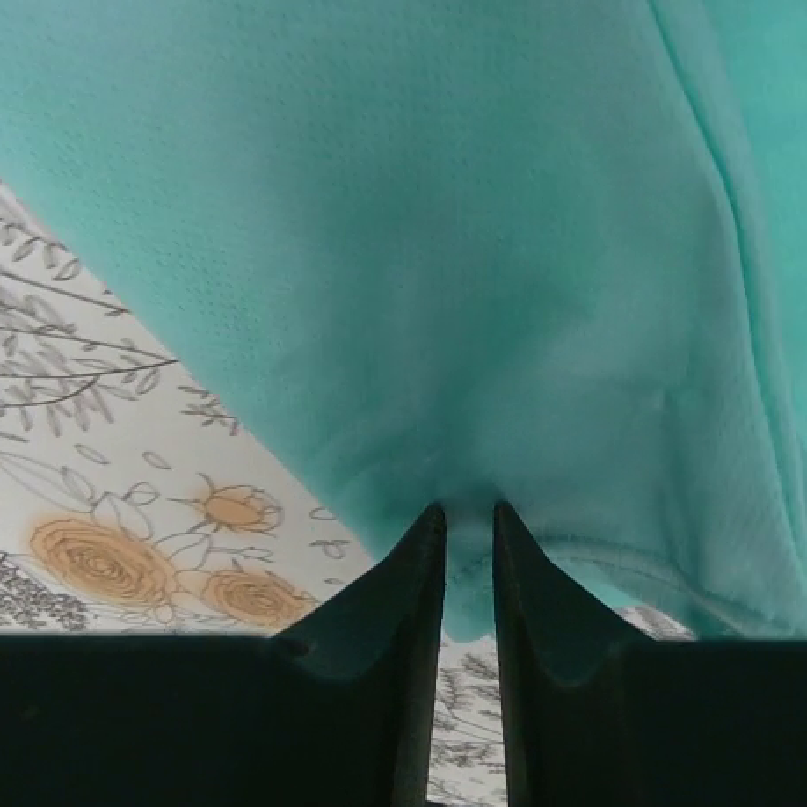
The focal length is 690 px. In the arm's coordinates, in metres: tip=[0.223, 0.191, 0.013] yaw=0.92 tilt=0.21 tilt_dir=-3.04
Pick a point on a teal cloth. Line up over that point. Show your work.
Teal cloth: pixel (661, 273)
Going straight down, the gripper lands at: (469, 506)
Gap right in the image ≈ 0.031 m
Gap up in the image ≈ 0.059 m
Image right, in the arm's axes = (cos(yaw), sin(yaw)) = (cos(0.92), sin(0.92)) = (0.606, 0.796)
Image up, in the arm's axes = (-sin(yaw), cos(yaw)) = (-0.796, 0.606)
Move = gap right × image right + gap up × image up = 0.031 × (0.606, 0.796) + 0.059 × (-0.796, 0.606) = (-0.028, 0.060) m
Goal = tip + move = (0.223, 0.191) + (-0.028, 0.060) = (0.195, 0.251) m
Distance to move = √((-0.028)² + 0.060²) = 0.066 m
Already lined up (within 0.02 m)? 0.066 ≥ 0.02, so no
